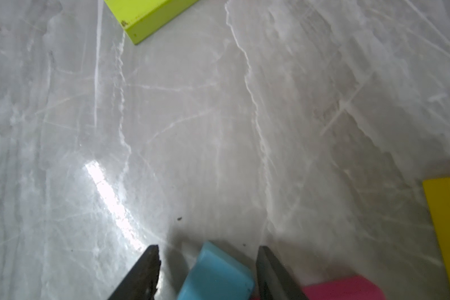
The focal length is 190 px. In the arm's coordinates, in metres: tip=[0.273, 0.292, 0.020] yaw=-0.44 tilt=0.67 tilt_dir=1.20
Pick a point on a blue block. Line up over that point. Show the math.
Blue block: at (210, 294)
Going straight down, the gripper lands at: (209, 254)
Offset right in the image: about 0.001 m
Offset up in the image: about -0.012 m
Image right, in the arm's axes = (cos(yaw), sin(yaw)) = (cos(-0.44), sin(-0.44)) = (0.905, -0.426)
Image up, in the arm's axes = (-sin(yaw), cos(yaw)) = (0.426, 0.905)
Move = offset right * image right + offset up * image up = 0.001 * (0.905, -0.426) + (-0.012) * (0.426, 0.905) = (-0.004, -0.011) m
New position = tip + move = (0.273, 0.292) + (-0.004, -0.011) = (0.269, 0.281) m
Distance to move = sqrt((-0.004)^2 + (-0.011)^2) = 0.012 m
Lined up before moving (within 0.02 m)? 0.012 < 0.02, so yes
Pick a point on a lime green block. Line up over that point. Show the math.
Lime green block: at (145, 3)
Going straight down, the gripper lands at: (209, 254)
Offset right in the image: about -0.040 m
Offset up in the image: about 0.134 m
Image right, in the arm's axes = (cos(yaw), sin(yaw)) = (cos(-0.44), sin(-0.44)) = (0.905, -0.426)
Image up, in the arm's axes = (-sin(yaw), cos(yaw)) = (0.426, 0.905)
Move = offset right * image right + offset up * image up = -0.040 * (0.905, -0.426) + 0.134 * (0.426, 0.905) = (0.021, 0.138) m
New position = tip + move = (0.273, 0.292) + (0.021, 0.138) = (0.294, 0.430) m
Distance to move = sqrt(0.021^2 + 0.138^2) = 0.140 m
Lined up before moving (within 0.02 m)? 0.140 >= 0.02, so no
